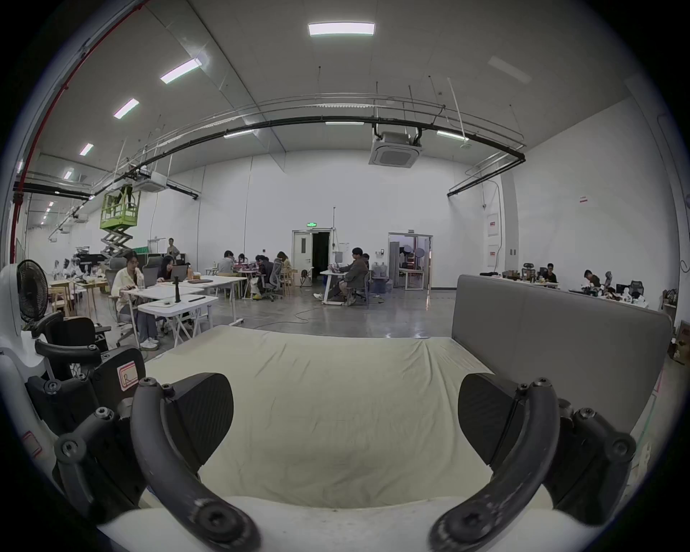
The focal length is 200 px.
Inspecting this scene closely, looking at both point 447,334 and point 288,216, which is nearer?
point 447,334

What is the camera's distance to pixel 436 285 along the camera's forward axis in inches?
281.22

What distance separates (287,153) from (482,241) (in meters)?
8.462

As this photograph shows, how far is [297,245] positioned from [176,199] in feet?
22.428

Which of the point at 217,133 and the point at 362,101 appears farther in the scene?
the point at 362,101

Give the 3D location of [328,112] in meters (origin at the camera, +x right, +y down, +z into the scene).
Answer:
(-0.440, -4.418, 4.348)

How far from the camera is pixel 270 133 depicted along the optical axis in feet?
17.215

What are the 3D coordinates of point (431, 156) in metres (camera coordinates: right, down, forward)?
(3.323, -4.637, 6.570)

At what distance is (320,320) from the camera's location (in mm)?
3538

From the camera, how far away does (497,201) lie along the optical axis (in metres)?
5.922

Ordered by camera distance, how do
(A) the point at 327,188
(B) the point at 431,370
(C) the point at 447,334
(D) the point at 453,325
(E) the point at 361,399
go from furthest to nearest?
(A) the point at 327,188
(C) the point at 447,334
(D) the point at 453,325
(B) the point at 431,370
(E) the point at 361,399

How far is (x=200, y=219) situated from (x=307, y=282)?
5608 millimetres

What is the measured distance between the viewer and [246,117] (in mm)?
3711

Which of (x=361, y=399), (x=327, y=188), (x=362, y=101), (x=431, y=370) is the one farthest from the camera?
(x=327, y=188)

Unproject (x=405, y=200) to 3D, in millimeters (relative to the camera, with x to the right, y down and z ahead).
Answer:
(2220, -2753, 6920)

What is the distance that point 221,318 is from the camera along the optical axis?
313.9 cm

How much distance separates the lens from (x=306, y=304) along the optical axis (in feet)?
15.184

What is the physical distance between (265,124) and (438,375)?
4.455m

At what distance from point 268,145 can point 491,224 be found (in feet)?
27.595

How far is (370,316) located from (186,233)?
8.796 m

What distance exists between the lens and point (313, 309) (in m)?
4.205

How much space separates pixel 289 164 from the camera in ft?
22.800

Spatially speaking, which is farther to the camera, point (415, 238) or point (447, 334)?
point (415, 238)
